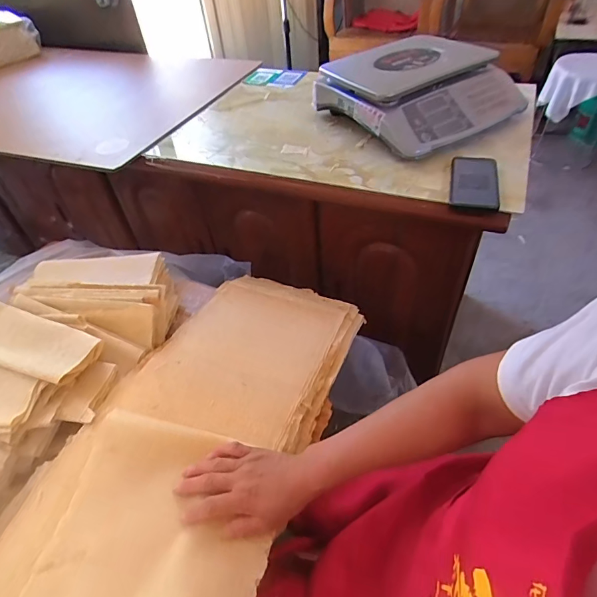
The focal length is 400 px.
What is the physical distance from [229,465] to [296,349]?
241 mm

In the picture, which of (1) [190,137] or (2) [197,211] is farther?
(2) [197,211]

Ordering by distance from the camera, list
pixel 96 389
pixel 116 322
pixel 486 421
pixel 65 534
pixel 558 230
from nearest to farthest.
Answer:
pixel 486 421, pixel 65 534, pixel 96 389, pixel 116 322, pixel 558 230

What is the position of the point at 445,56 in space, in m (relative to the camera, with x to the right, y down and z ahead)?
(0.314, -0.516, 0.862)

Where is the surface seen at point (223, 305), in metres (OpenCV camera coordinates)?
(-0.143, 0.013, 0.771)

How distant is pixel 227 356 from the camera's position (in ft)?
2.250

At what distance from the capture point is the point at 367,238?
0.852m

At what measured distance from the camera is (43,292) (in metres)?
0.746

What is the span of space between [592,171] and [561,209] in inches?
15.22

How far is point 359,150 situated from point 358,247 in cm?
20.1

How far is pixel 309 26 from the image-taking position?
2474 mm

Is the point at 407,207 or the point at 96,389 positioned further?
the point at 407,207

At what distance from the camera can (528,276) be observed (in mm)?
1455

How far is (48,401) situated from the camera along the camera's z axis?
0.607 m

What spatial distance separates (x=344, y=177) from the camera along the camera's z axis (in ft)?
2.578

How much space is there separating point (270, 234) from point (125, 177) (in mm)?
444

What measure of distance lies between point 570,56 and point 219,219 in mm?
1553

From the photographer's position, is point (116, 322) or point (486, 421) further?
point (116, 322)

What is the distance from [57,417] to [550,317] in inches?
55.63

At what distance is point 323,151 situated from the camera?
0.865 m

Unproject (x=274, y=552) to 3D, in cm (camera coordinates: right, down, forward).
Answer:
(-3.1, 32.9, 52.4)

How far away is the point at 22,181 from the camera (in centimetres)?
134.3

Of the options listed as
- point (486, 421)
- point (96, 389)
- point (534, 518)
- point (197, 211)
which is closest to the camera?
point (534, 518)
